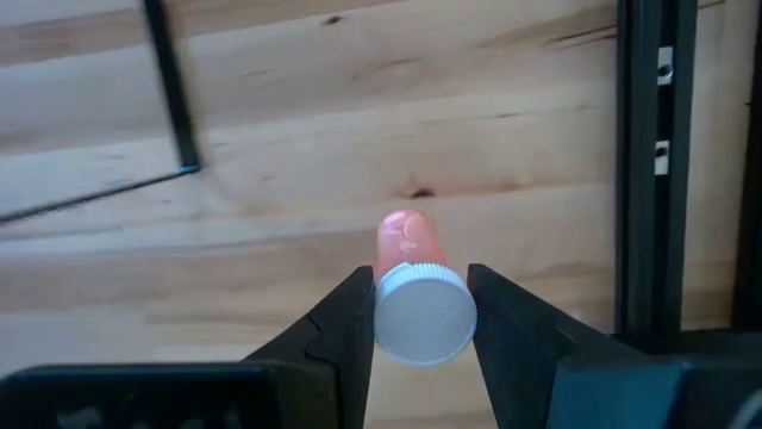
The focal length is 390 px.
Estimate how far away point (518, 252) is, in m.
0.20
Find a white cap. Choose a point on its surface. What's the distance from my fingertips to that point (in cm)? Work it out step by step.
Where the fingertips would meet: pixel (425, 281), depth ≈ 10.9 cm
White cap: pixel (424, 299), depth ≈ 9.3 cm
Forward = object depth - fingertip depth = 9.3 - 10.9 = -1.6 cm
Right of the fingertips ≈ -0.2 cm
Down from the fingertips ≈ 0.2 cm
Distance = √(forward² + right² + down²) = √((-1.6)² + (-0.2)² + 0.2²) = 1.6 cm
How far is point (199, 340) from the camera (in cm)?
22.5
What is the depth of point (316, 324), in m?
0.07
